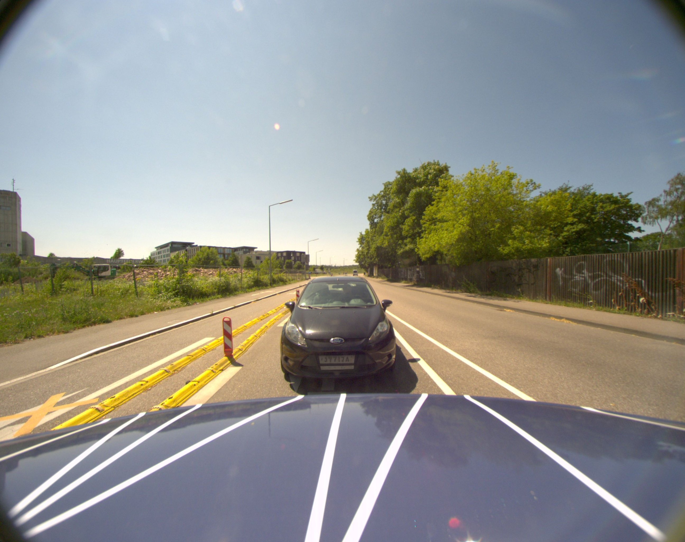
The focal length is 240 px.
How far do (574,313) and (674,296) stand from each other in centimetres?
233

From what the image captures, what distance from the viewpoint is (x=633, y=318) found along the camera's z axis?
7.76 metres

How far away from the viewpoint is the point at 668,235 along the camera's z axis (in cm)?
4642

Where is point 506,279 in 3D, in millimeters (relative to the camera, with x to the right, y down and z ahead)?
(9069, 340, 13442)

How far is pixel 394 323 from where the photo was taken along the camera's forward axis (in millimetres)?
7742

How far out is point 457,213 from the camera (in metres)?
14.7

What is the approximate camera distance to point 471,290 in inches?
611

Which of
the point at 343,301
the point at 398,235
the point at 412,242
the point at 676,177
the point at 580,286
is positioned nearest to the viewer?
the point at 343,301

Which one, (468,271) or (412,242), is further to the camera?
(412,242)

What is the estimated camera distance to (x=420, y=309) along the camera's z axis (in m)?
10.6

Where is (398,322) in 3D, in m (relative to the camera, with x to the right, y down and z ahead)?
(1.81, 1.60, 7.97)

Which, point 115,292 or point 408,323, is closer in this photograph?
point 408,323

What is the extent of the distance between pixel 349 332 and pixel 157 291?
12573 mm

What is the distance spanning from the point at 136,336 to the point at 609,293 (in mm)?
15266

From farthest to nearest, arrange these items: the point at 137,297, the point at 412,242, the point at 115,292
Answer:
1. the point at 412,242
2. the point at 115,292
3. the point at 137,297

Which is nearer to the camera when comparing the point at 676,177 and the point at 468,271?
the point at 468,271

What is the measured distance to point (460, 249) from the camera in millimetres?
14859

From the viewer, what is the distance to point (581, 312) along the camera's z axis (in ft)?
30.0

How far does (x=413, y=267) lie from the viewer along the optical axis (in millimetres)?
27049

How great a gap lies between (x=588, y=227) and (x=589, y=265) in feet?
165

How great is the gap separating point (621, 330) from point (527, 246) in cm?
655

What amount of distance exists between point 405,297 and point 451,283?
573 centimetres

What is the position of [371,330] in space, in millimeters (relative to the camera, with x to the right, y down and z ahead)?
(388, 790, 3363)
